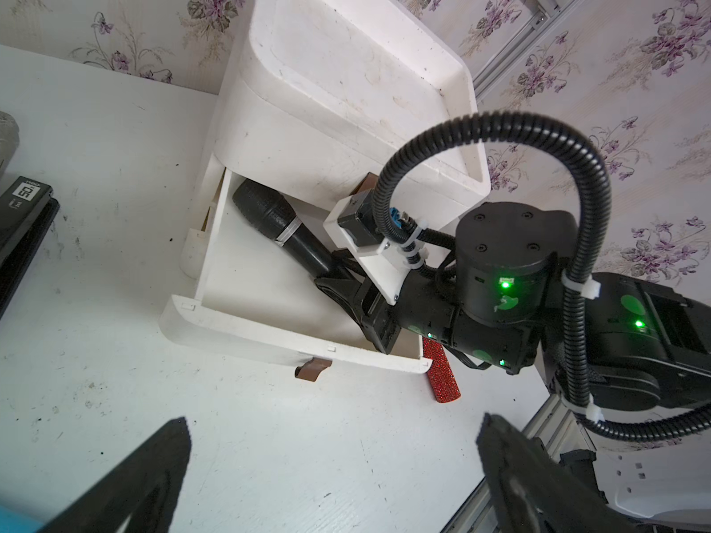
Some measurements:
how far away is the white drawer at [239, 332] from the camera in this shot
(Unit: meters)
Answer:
0.207
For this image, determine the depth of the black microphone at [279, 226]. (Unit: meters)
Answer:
0.277
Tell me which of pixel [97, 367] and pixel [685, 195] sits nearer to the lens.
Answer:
pixel [97, 367]
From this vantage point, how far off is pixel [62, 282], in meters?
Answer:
0.275
